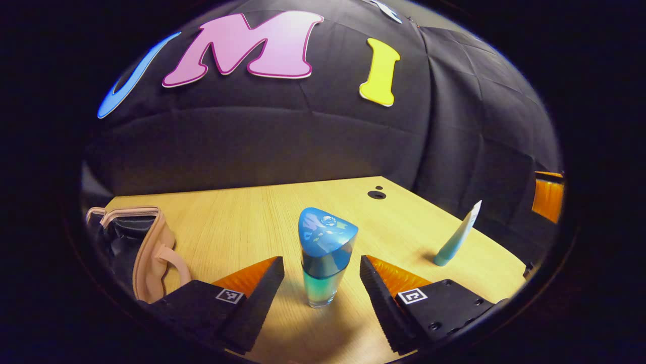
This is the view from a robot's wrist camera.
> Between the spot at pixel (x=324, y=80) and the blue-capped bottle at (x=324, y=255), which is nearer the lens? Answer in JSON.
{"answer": "blue-capped bottle at (x=324, y=255)"}
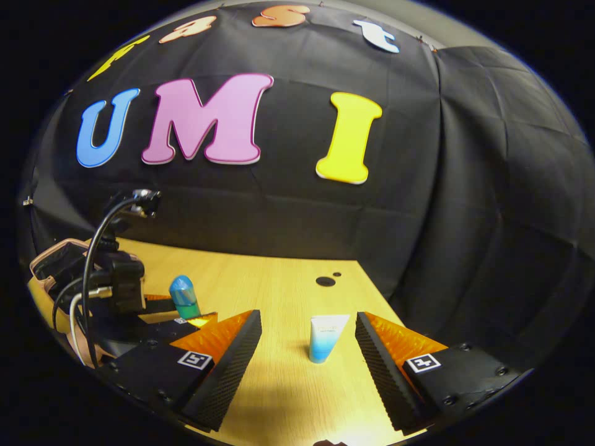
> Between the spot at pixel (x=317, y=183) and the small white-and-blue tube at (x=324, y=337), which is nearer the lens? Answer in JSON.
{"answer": "small white-and-blue tube at (x=324, y=337)"}
